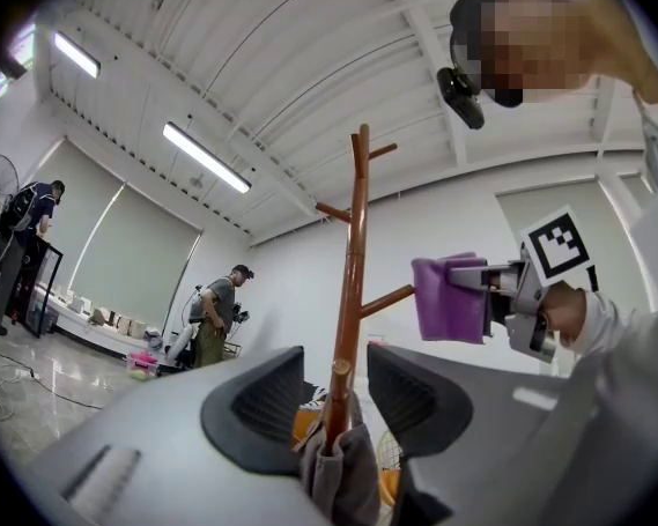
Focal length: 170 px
### Tell me how far it is between pixel (301, 286) and pixel (275, 110). Report lengths in feet. Leave out the unit.
6.5

### Quick check: how far is pixel (486, 160) from pixel (423, 213), in feet? Leave out the unit.
2.8

### Less than 4 feet from the camera: is that where pixel (178, 269) is?
nope

### distance camera pixel (221, 164)
Report lengths in feet. Leave out the unit.
5.1

### Would pixel (486, 160) be farther from the viewpoint than pixel (301, 286)?
nope

### Could you estimate how far pixel (423, 213) is from the camera, in feet? Leave out the unit.
5.3

